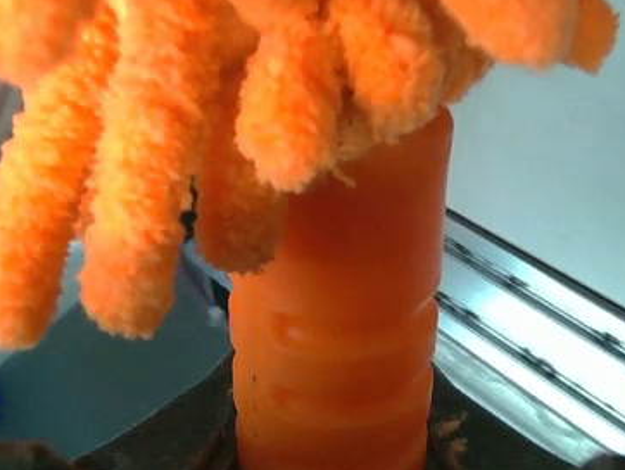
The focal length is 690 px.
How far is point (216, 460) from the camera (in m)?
0.081
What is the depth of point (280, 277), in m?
0.073
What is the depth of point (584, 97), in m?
0.358
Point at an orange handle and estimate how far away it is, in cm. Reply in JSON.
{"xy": [334, 327], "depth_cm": 7.4}
